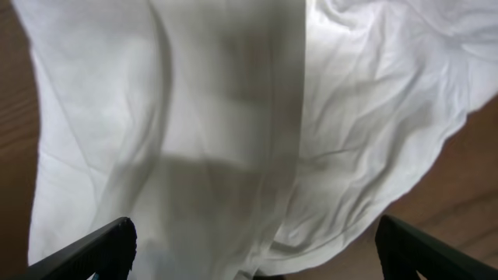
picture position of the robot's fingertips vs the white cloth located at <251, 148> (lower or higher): lower
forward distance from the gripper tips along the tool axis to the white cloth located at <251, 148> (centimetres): 12
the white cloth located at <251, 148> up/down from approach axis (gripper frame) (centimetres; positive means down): 3
